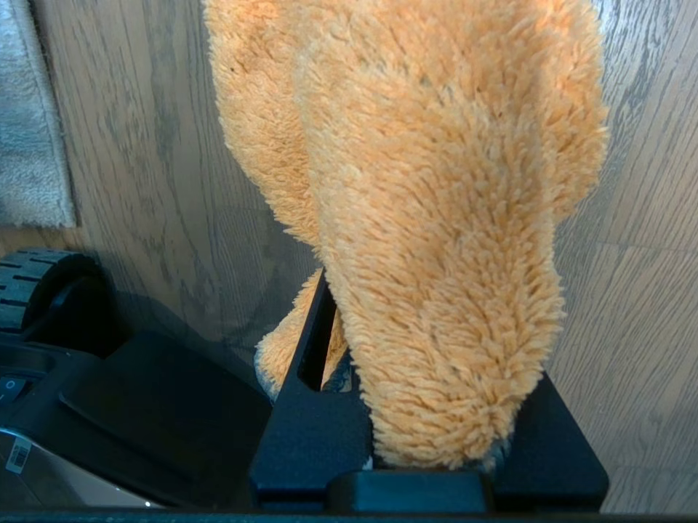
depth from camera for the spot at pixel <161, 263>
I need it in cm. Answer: 50.2
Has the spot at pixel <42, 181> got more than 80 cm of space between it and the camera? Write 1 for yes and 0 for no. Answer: 0
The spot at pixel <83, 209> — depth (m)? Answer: 0.483
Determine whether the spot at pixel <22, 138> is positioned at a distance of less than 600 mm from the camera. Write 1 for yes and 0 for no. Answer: 1
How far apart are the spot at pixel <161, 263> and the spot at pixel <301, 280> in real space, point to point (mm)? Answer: 152
